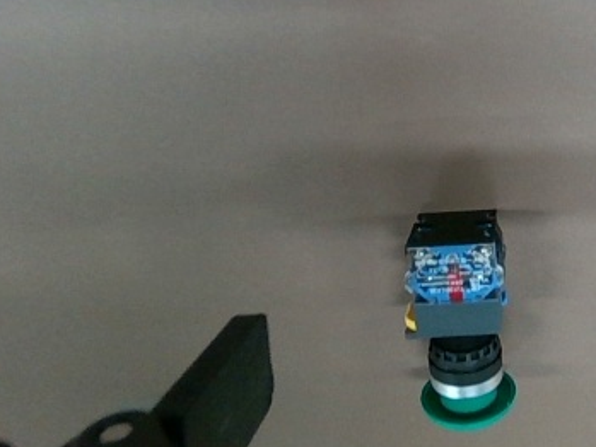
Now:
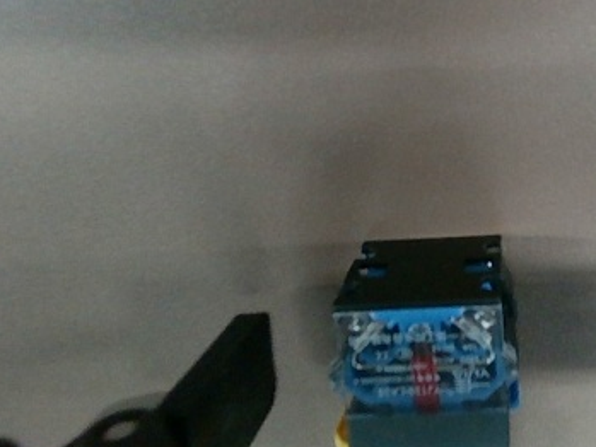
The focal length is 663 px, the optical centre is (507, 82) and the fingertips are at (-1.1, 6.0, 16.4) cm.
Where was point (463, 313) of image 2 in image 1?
[474, 248]
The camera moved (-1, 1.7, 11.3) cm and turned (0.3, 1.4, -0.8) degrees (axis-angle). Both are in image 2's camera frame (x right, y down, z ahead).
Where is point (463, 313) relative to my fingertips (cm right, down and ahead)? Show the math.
In image 1: (474, 248)
Lens distortion: small
Without the rotation = (474, 248) rotated by (-0.3, -1.4, 0.8) degrees = (455, 251)
Parallax in y = 251 - 313 = -62 px
Pixels from centre = 251 - 82 = 169 px
Depth = (focal length * move down - pixels from centre * move ahead) / parallax = (663 * 1.7 - 169 * 11.3) / (-62) = (1127.1 - 1909.7) / (-62) = -782.6 / (-62) = 12.6 cm
Right of the camera = (x - centre x) * depth / focal length = (463 - 507) * 12.6 / 663 = -0.8 cm
Down from the camera = (y - centre y) * depth / focal length = (313 - 82) * 12.6 / 663 = 4.4 cm
From the fingertips = (right, down, depth) - fingertips = (-0.8, 4.4, 12.6) - (-1.1, 6.0, 16.4) = (0.3, -1.6, -3.8) cm
If I closed now, would that point be between the fingertips? no
